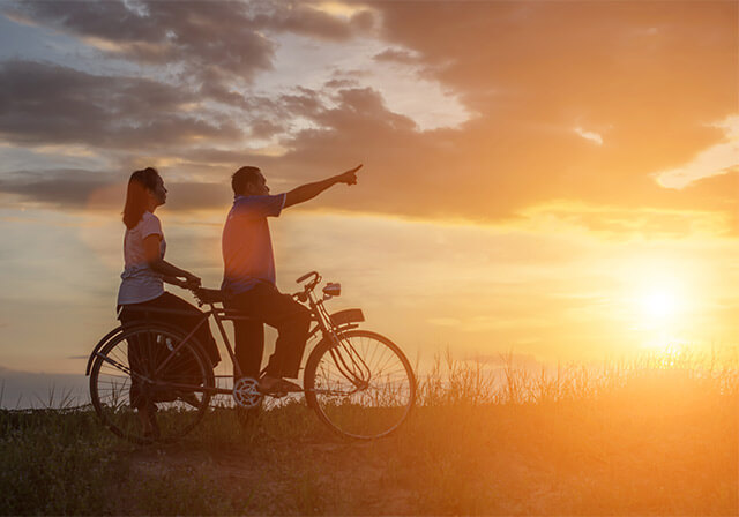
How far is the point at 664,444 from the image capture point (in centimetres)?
907

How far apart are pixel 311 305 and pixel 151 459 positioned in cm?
225

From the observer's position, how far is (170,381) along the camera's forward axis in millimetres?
8141

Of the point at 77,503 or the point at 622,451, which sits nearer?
the point at 77,503

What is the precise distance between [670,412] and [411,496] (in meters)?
5.08

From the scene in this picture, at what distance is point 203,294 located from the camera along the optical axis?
8.03 metres

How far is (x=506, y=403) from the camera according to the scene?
10406 mm

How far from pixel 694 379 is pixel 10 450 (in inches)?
395

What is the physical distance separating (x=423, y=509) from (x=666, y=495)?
103 inches

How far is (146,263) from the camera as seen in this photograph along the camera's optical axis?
7.80 metres

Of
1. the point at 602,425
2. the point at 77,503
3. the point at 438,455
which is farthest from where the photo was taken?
the point at 602,425

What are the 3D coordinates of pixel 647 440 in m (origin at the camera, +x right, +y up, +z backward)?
(3.38, -2.22, -9.24)

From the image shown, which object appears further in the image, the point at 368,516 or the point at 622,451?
the point at 622,451

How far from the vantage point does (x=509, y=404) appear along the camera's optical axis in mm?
10375

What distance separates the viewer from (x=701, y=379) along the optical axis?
12.3 metres

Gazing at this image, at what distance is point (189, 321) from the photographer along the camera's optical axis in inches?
322

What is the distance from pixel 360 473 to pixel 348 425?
91cm

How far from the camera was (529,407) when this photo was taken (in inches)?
404

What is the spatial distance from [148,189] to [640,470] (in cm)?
606

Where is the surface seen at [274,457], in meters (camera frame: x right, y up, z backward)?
(-0.98, -2.06, -7.83)

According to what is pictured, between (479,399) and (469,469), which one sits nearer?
(469,469)

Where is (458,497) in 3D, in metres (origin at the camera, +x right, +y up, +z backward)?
(0.82, -2.20, -6.97)

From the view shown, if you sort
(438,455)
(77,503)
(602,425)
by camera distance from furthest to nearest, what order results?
(602,425) → (438,455) → (77,503)
